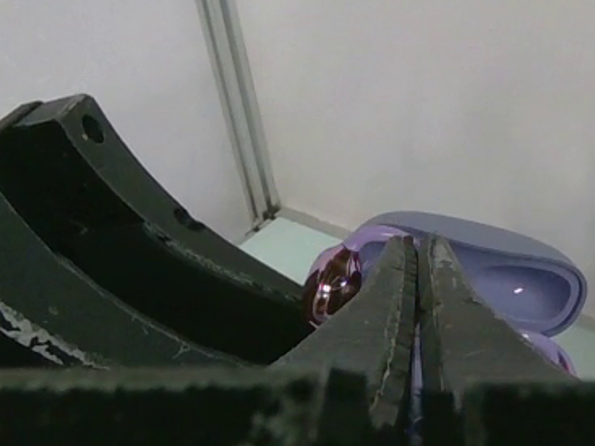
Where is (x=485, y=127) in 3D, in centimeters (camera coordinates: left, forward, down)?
(-17.9, 64.2, -9.1)

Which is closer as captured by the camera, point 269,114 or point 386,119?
point 386,119

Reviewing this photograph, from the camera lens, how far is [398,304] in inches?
4.05

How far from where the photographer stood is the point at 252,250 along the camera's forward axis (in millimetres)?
864

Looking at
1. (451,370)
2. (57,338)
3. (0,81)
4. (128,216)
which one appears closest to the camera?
(451,370)

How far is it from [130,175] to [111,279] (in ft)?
0.084

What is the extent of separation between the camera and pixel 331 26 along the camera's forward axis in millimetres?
714

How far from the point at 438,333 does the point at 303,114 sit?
29.06 inches

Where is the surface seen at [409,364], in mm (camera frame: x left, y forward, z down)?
(-14, 88, 18)

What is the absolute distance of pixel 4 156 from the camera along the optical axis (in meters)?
0.162

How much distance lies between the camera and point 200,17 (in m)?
0.812

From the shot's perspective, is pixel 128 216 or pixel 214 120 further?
pixel 214 120

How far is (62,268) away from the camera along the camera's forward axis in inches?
5.59

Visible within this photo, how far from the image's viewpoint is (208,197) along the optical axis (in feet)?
2.959

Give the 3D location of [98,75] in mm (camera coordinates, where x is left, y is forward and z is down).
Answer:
(199, 750, -152)

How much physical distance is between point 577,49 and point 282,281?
17.69 inches

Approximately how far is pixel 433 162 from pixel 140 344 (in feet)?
1.966

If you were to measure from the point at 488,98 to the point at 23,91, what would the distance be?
1.435 ft

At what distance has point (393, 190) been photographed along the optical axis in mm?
778

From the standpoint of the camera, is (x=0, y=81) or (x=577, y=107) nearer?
(x=577, y=107)

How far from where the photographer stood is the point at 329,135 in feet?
2.635

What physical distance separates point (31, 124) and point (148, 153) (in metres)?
0.668

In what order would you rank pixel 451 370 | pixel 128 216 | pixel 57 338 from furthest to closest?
pixel 128 216 > pixel 57 338 > pixel 451 370
